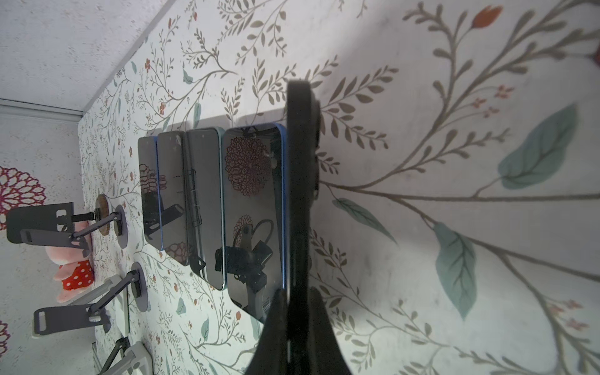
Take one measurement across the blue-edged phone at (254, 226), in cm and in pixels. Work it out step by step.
Actual size ≈ 14.7 cm
Edges: (253, 125), (256, 318)
Size in the image = √((256 - 253)² + (318 - 125)²) = 193 px
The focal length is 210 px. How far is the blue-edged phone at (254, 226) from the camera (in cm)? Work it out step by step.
Distance = focal length · actual size / size in the image = 210 · 14.7 / 193 = 16.0 cm
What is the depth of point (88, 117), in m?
0.556
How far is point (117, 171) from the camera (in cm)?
42.3
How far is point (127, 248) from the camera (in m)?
0.409
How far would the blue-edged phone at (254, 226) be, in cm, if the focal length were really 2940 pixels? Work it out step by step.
Distance = focal length · actual size / size in the image = 2940 · 14.7 / 193 = 223.9 cm
